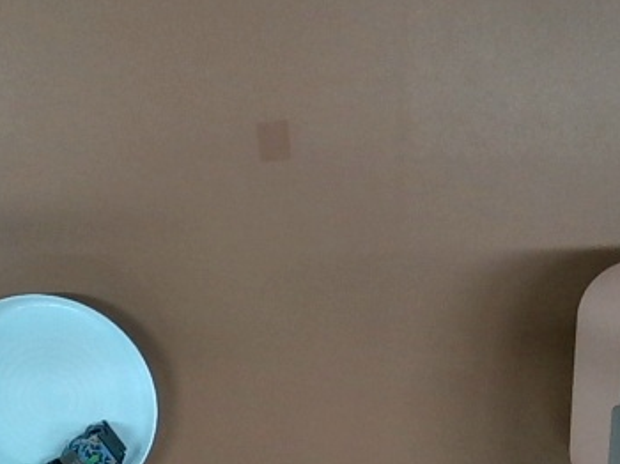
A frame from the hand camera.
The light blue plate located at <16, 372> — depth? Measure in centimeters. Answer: 53.6 centimeters
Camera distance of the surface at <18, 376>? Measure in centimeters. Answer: 53.7 centimeters
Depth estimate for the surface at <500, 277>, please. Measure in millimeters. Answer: 547 millimeters
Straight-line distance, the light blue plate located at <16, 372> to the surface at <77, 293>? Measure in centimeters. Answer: 8.5 centimeters
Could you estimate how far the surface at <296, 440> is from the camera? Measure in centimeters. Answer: 55.8 centimeters
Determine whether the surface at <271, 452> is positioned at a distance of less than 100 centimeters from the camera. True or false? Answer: True
